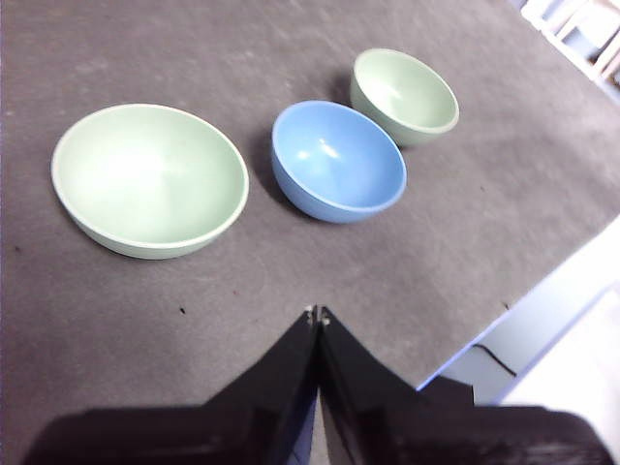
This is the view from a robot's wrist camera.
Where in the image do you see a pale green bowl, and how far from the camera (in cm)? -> (149, 179), 38.5 cm
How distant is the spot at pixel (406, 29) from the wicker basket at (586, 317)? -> Not in frame.
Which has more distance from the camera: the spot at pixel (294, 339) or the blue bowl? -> The blue bowl.
